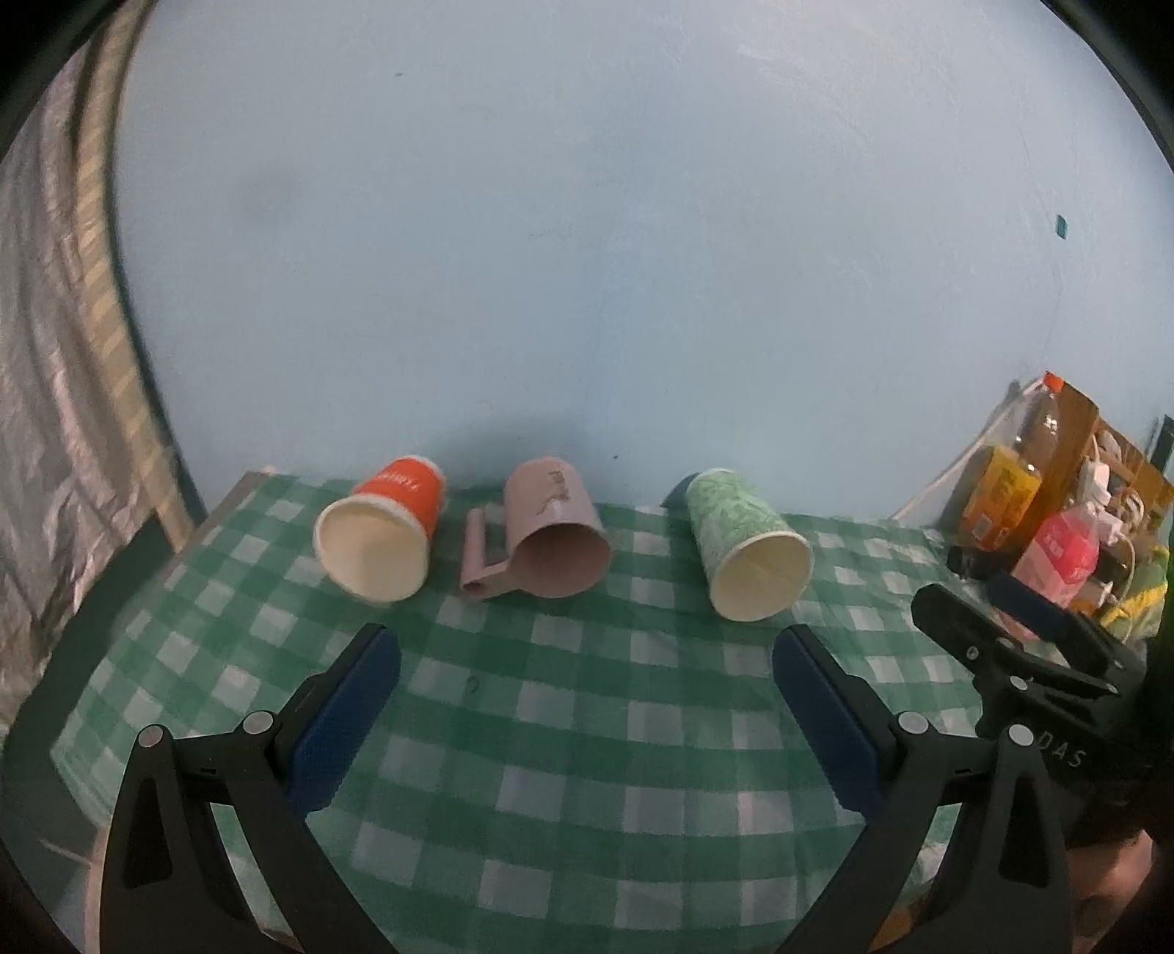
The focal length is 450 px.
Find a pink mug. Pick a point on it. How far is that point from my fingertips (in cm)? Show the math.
Where the fingertips would meet: at (582, 613), depth ≈ 13.1 cm
Pink mug: at (554, 540), depth ≈ 34.4 cm
Forward = object depth − fingertip depth = 34.4 − 13.1 = 21.3 cm
Right of the fingertips ≈ -2.2 cm
Down from the fingertips ≈ -0.1 cm
Distance = √(forward² + right² + down²) = √(21.3² + (-2.2)² + (-0.1)²) = 21.4 cm
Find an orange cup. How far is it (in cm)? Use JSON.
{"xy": [379, 536], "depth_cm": 29.5}
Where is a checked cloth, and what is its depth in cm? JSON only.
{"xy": [587, 734], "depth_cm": 24.5}
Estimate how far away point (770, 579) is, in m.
0.344
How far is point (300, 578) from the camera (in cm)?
30.6
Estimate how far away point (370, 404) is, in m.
0.382
